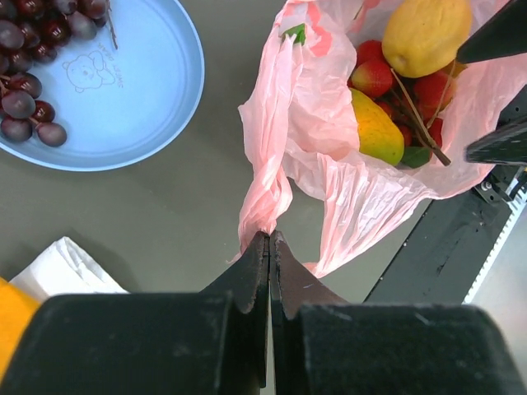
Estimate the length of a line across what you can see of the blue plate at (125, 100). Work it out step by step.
Real size ≈ 18.3 cm
Edges: (32, 162), (194, 28)
Apparent size = √((194 - 32)² + (162 - 28)²) = 210 px
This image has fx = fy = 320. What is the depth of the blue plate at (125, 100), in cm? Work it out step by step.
Depth = focal length × real size / apparent size = 320 × 18.3 / 210 = 27.9 cm
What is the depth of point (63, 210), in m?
0.280
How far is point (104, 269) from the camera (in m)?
0.287
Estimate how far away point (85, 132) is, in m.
0.286
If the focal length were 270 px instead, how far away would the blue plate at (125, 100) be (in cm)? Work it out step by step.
Depth = focal length × real size / apparent size = 270 × 18.3 / 210 = 23.5 cm
